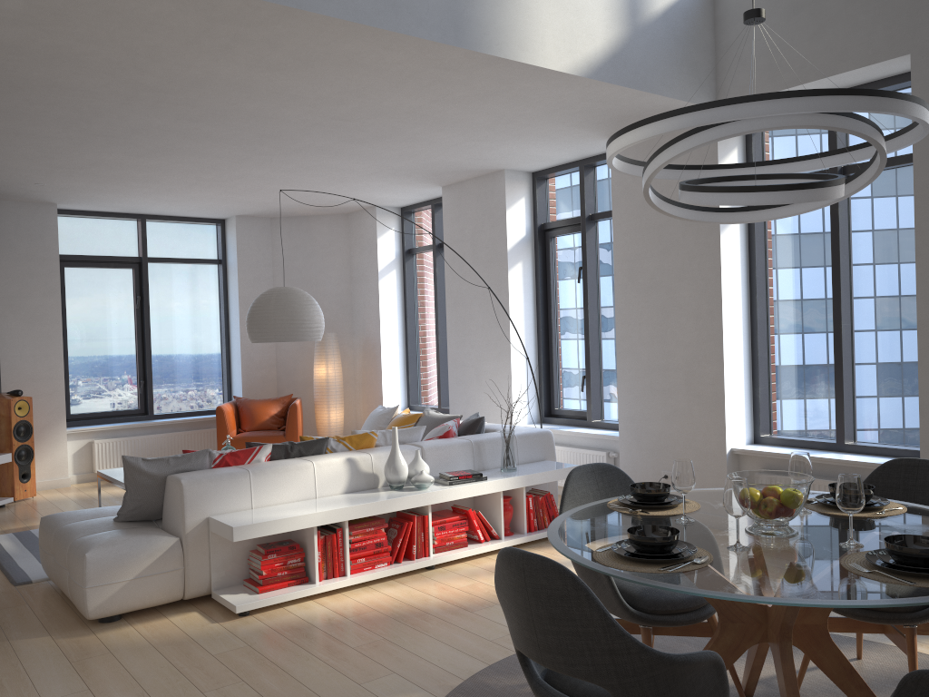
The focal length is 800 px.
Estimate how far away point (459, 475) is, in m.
5.345
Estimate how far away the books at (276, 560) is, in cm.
463.0
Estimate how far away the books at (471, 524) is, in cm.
540.6
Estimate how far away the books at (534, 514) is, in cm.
572.5
